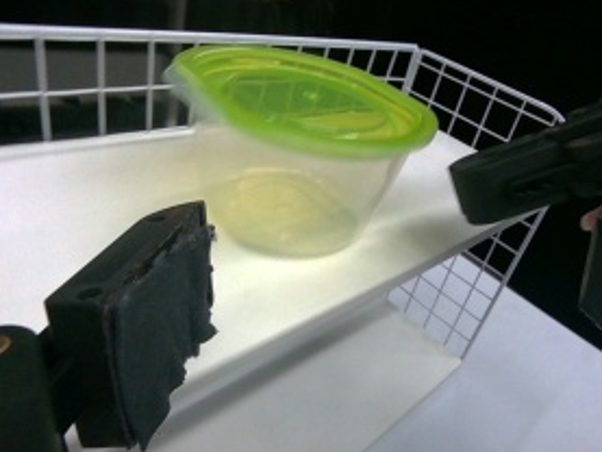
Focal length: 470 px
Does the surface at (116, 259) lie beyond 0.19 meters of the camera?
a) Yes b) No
b
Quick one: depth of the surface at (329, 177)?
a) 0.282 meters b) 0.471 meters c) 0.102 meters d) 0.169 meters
d
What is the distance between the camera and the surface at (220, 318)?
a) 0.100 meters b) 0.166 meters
b
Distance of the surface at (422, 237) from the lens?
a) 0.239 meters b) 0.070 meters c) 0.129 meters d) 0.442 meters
a
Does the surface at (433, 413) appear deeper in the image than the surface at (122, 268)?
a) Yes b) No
a
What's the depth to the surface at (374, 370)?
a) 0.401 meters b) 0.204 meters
a
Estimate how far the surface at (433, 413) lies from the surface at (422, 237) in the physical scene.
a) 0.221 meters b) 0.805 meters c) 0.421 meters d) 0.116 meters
a
